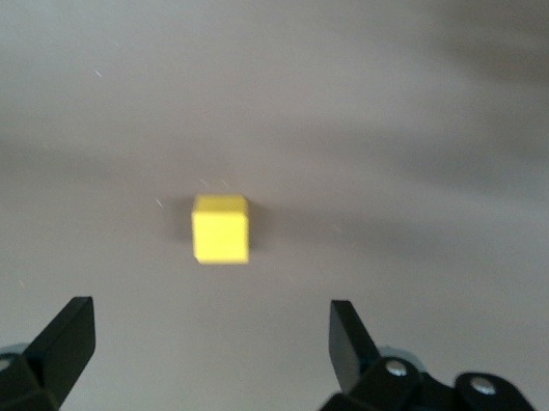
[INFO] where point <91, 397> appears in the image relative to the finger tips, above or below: below
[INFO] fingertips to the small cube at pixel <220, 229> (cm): 21.5
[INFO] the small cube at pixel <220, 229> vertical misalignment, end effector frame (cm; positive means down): 2.8
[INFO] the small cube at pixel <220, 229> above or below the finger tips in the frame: above
